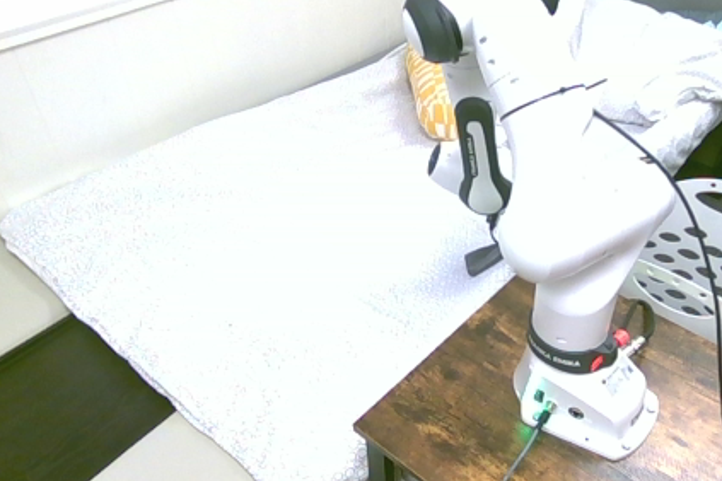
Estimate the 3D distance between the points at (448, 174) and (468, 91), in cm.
25.3
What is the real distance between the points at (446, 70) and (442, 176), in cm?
27.0
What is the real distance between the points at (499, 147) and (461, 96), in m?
0.181
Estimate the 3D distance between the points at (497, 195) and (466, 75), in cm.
23.0
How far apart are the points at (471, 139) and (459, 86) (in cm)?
9.0
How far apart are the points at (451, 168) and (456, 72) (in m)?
0.264
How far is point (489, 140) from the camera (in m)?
1.107
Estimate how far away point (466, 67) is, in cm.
103.1
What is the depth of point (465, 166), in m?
1.153
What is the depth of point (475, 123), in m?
1.086
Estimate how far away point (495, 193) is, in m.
1.184
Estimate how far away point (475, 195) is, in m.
1.190
